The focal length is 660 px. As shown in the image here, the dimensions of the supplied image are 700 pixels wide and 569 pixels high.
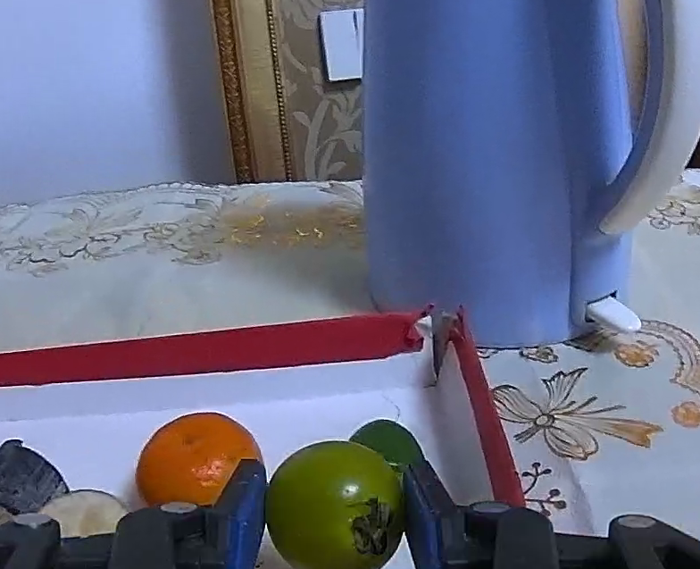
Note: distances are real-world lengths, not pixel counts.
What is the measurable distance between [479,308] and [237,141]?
0.579m

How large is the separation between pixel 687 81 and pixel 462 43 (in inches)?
3.81

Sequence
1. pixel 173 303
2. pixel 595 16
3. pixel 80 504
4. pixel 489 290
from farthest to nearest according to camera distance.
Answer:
pixel 173 303, pixel 489 290, pixel 595 16, pixel 80 504

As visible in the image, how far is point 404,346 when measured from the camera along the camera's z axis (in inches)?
11.07

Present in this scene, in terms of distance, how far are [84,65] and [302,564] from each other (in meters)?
0.884

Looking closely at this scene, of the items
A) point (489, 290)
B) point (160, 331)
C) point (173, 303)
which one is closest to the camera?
point (489, 290)

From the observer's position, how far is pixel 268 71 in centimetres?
79.4

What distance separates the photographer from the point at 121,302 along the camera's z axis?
0.401 meters

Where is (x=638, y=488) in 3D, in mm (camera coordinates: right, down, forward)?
(106, 73, 220)

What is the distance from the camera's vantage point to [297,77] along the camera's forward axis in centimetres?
81.6

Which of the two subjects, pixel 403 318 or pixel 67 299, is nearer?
pixel 403 318

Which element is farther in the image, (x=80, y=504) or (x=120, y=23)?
(x=120, y=23)

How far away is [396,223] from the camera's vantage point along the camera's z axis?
1.077 feet

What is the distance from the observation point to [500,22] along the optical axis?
26.4 cm

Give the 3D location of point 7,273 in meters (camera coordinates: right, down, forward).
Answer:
(-0.261, -0.011, 0.463)

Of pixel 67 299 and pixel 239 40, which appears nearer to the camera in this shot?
pixel 67 299

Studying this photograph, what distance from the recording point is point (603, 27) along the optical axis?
0.264m

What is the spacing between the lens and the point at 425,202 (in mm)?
308

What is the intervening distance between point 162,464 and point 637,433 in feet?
0.601

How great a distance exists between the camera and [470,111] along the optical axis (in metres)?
0.281

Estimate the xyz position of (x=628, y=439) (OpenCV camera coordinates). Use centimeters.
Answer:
(11.2, 6.1, 24.6)

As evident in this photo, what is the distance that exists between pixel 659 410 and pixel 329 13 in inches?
26.48
